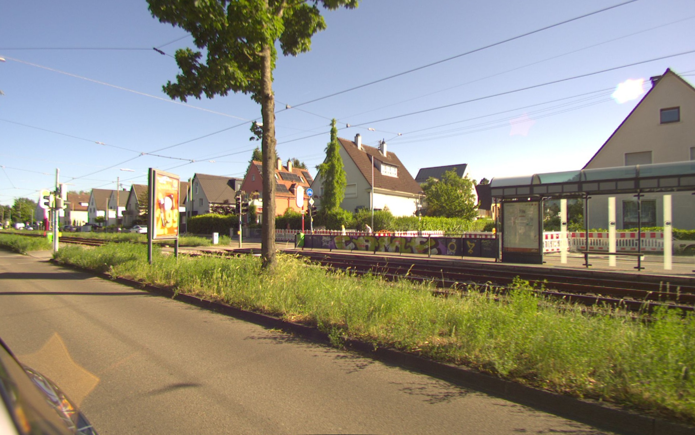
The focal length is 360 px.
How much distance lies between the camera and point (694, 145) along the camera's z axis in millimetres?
21699

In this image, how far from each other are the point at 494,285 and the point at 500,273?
2199 millimetres

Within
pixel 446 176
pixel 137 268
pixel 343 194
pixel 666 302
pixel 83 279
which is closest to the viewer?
pixel 666 302

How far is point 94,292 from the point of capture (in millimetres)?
8553

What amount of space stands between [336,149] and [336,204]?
4.92 m

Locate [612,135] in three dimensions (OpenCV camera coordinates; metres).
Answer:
(18.00, -5.21, 24.04)

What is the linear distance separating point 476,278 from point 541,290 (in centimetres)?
163

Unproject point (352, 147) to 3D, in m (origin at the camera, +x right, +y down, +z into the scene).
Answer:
(1.25, -7.75, 42.08)

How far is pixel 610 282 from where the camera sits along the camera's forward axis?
9.60 meters

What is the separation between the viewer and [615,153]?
2407 centimetres

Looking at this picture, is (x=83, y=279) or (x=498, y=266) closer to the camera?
(x=83, y=279)

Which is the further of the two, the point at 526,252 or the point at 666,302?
the point at 526,252

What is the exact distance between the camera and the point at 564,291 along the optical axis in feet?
28.0

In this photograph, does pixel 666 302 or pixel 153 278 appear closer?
pixel 666 302

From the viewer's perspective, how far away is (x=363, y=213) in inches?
1441

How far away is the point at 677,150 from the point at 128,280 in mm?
29656

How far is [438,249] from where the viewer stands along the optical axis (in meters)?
14.9

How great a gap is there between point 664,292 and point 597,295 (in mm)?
1903

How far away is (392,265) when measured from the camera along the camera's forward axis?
14.1 metres

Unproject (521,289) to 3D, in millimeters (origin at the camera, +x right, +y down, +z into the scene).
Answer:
(4491, 1777, 9068)

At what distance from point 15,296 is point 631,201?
3052 cm

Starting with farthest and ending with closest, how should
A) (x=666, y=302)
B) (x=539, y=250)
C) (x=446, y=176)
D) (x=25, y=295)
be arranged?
(x=446, y=176)
(x=539, y=250)
(x=25, y=295)
(x=666, y=302)

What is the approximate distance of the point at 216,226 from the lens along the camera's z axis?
45.2m
